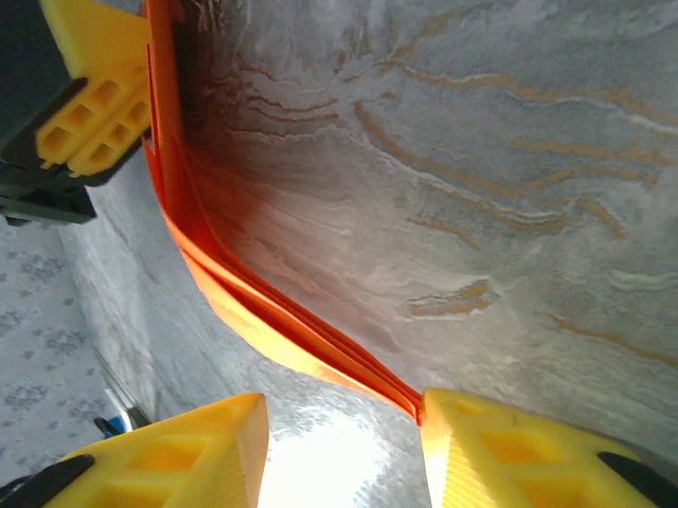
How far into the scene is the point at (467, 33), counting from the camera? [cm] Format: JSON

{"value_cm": 7}

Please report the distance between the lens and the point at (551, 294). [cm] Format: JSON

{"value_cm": 7}

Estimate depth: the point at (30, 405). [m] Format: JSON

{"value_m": 0.58}

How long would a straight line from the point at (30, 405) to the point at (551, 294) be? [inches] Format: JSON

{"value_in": 29}

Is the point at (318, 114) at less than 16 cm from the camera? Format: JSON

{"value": true}

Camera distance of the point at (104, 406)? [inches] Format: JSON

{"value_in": 26}

